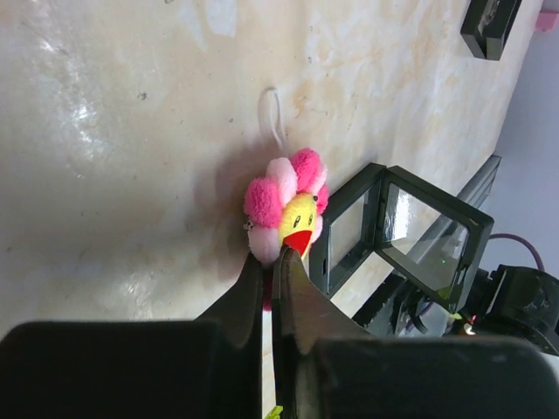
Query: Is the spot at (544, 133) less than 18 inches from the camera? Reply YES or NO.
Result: NO.
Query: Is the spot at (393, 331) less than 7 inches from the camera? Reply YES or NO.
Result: NO.
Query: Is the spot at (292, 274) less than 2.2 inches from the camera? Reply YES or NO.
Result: NO.
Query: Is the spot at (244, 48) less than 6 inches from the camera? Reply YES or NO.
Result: YES.
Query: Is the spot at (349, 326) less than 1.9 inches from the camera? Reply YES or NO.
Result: NO.
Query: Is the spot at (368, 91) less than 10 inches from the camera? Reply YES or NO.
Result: YES.
